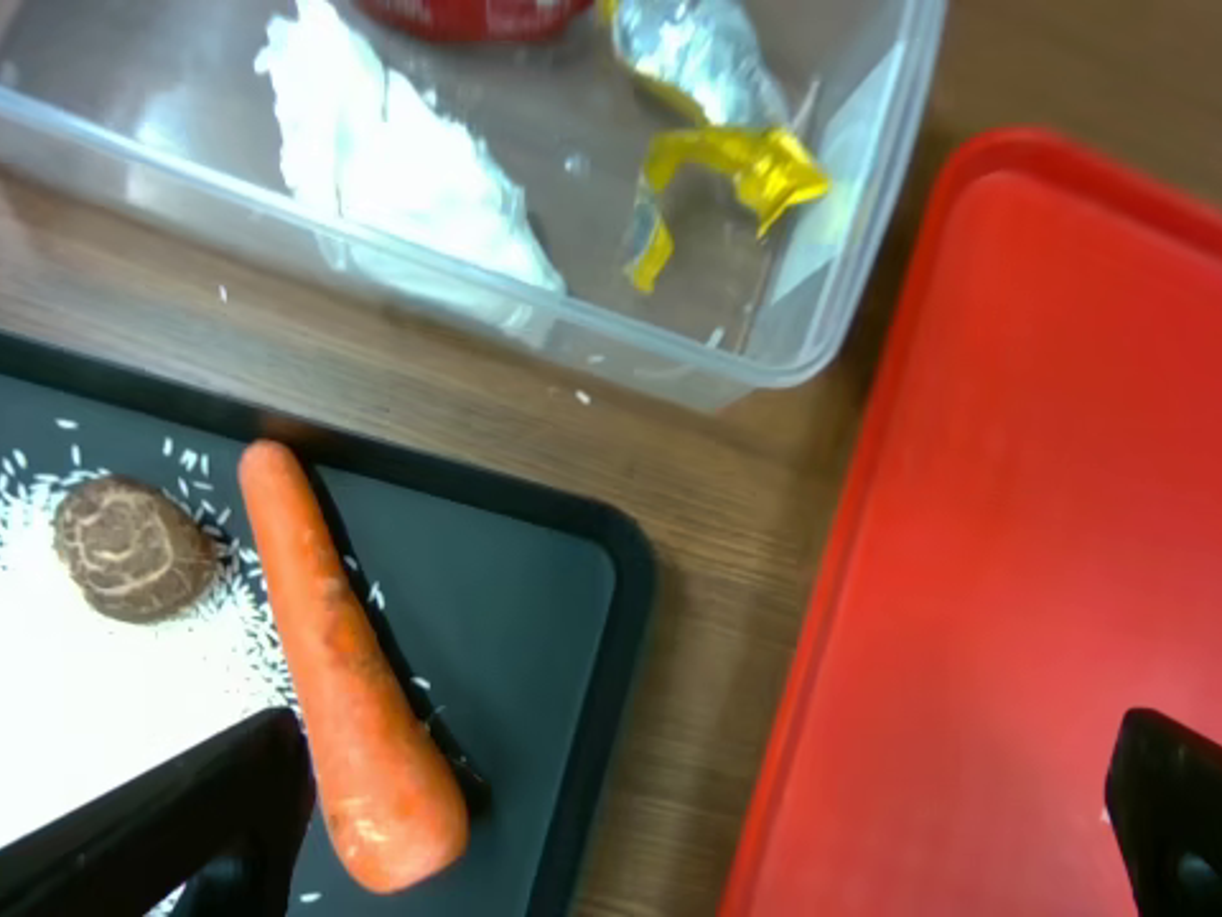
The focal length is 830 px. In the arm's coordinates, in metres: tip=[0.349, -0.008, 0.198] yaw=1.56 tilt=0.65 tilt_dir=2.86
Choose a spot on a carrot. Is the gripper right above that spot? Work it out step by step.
Carrot: at (390, 793)
Going straight down, the gripper lands at: (596, 647)
Gap right in the picture ≈ -0.062 m
Gap up in the picture ≈ -0.041 m
Picture right, in the arm's axes = (cos(yaw), sin(yaw)) = (cos(1.56), sin(1.56)) = (0.011, 1.000)
Picture up, in the arm's axes = (-sin(yaw), cos(yaw)) = (-1.000, 0.011)
Move = gap right * picture right + gap up * picture up = -0.062 * (0.011, 1.000) + (-0.041) * (-1.000, 0.011) = (0.040, -0.062) m
New position = tip + move = (0.349, -0.008) + (0.040, -0.062) = (0.389, -0.070) m
Length of the move = sqrt(0.040^2 + (-0.062)^2) = 0.074 m
Lined up (within 0.02 m)? 0.074 >= 0.02, so no
